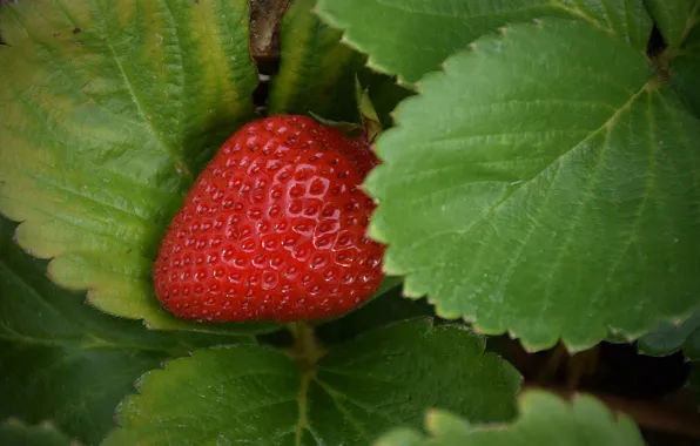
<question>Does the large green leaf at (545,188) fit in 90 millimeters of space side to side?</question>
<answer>yes</answer>
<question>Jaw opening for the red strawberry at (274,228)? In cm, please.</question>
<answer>3.8 centimeters</answer>
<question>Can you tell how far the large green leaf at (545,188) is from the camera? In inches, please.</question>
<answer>7.0 inches</answer>
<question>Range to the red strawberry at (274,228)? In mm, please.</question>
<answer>182 millimeters</answer>
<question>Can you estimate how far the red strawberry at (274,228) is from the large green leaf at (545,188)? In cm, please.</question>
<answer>4.0 centimeters</answer>
